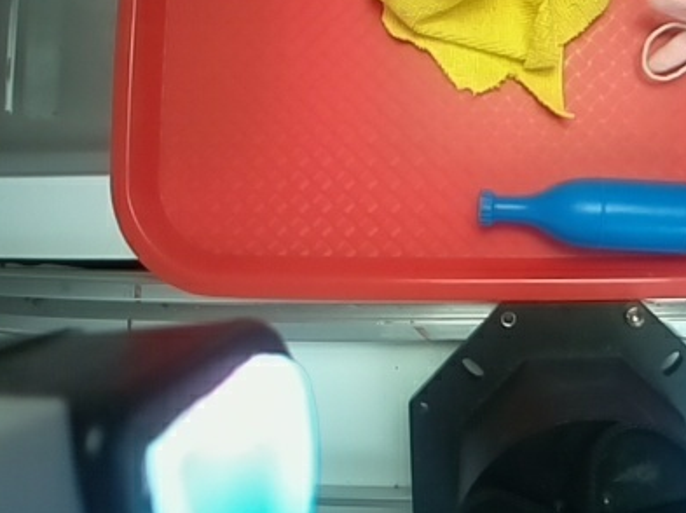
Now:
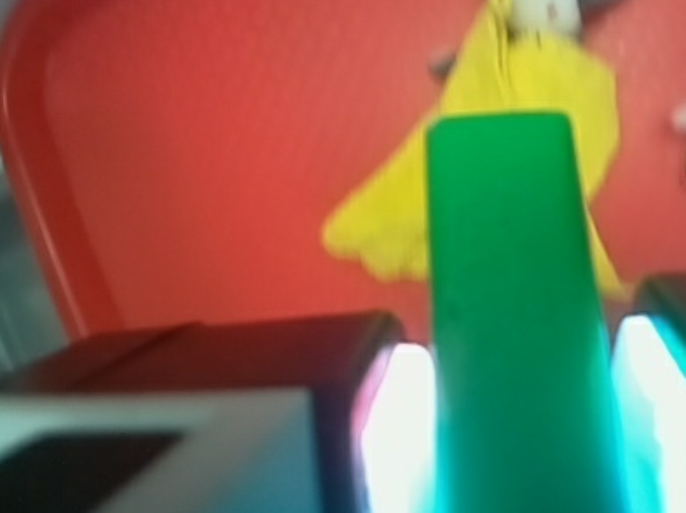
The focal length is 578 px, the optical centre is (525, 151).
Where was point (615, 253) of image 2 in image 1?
[568, 89]
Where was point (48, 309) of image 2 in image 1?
out of view
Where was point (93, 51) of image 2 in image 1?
out of view
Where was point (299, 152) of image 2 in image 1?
out of view
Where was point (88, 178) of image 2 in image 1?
out of view
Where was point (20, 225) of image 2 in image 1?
out of view
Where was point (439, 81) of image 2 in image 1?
out of view
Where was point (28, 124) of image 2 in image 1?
out of view
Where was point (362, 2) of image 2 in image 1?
out of view
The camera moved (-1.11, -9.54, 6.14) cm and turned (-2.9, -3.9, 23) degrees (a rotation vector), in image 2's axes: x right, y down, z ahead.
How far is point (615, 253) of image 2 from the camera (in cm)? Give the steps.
Same point in image 1: (568, 89)
Lens distortion: small
Without the rotation = (568, 89) rotated by (2.9, 3.9, -23) degrees = (573, 40)
Parallax in y = 40 − 253 = -213 px
Pixels from centre = 40 − 151 = -111 px
Depth = (focal length × move down − pixels from centre × move ahead) / parallax = (578 × (-9.54) − (-111) × 6.14) / (-213) = (-5514.12 − (-681.54)) / (-213) = -4832.58 / (-213) = 22.7 cm
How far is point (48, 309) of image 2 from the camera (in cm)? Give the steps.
Same point in image 1: out of view, so can't triangulate
Depth by eye ≈ 24.3 cm
